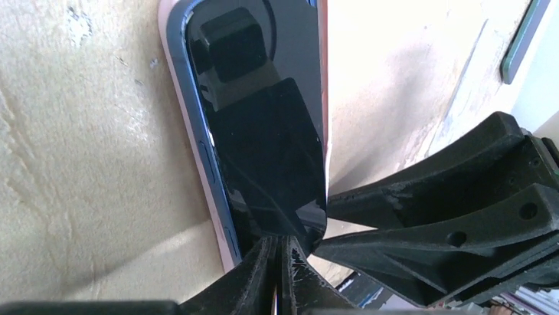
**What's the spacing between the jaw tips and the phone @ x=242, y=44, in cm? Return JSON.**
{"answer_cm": 8.3}

